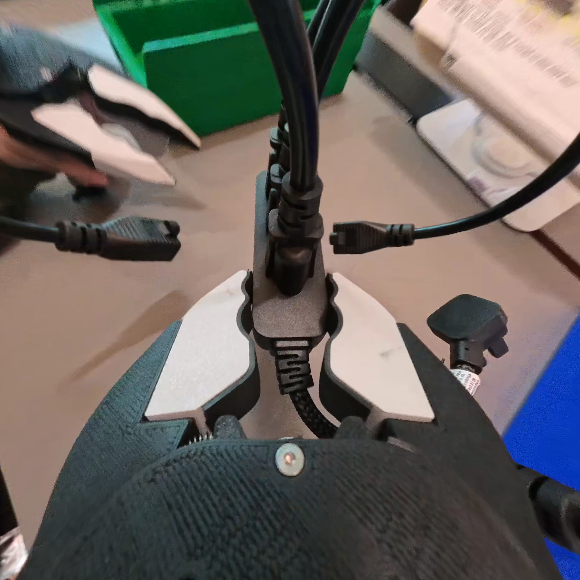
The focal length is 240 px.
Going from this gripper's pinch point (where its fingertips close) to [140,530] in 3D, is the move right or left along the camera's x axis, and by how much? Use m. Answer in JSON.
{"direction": "left", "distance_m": 0.025}

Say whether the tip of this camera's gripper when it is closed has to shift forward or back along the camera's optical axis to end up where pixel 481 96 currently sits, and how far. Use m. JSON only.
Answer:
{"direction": "forward", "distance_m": 0.098}

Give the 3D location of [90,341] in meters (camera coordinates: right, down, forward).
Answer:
(-0.186, 0.048, 0.227)

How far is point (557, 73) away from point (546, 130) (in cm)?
4.5

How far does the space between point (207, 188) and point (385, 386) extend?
303 millimetres

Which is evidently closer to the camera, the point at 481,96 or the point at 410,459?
the point at 410,459

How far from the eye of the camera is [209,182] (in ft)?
0.989

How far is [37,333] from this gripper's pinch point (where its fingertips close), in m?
0.252

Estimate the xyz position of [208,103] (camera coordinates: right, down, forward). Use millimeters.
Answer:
(-97, -222, 290)

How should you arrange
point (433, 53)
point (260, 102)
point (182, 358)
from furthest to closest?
1. point (260, 102)
2. point (433, 53)
3. point (182, 358)

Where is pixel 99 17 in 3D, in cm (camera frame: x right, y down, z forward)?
(-23.8, -34.1, 30.4)

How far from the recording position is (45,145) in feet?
0.562

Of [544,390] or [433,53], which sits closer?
[544,390]

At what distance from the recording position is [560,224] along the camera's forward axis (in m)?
0.327

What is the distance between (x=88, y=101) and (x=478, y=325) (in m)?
0.346

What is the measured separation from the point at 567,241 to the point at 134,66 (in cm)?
57.2

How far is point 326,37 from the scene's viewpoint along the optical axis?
0.222 ft

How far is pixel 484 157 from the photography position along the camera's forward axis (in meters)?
0.347

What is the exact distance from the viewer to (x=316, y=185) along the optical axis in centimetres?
8.3

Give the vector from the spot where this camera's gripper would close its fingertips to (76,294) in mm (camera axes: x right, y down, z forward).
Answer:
(-212, 13, 96)

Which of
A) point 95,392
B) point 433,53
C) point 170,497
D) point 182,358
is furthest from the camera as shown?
point 433,53

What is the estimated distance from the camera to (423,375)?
7.2 cm

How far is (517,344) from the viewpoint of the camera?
0.865ft

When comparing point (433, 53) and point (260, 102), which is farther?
point (260, 102)

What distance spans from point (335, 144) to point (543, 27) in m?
0.205

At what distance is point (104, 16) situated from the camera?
30.5 centimetres

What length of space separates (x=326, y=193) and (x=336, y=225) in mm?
174
